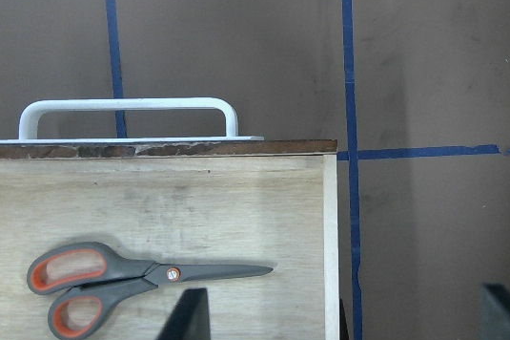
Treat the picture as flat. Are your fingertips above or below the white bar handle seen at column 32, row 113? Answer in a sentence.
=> In the picture, the fingertips are below the white bar handle seen at column 32, row 113.
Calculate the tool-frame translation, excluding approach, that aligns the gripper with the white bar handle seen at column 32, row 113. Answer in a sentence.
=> Move the gripper 0.224m to the left and 0.056m up.
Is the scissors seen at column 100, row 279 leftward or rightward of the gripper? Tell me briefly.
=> Left, no doubt.
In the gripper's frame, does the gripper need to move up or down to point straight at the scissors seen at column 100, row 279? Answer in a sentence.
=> In the gripper's frame, pointing straight at the scissors seen at column 100, row 279 requires the gripper to move down.
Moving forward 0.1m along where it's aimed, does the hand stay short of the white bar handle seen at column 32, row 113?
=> Yes
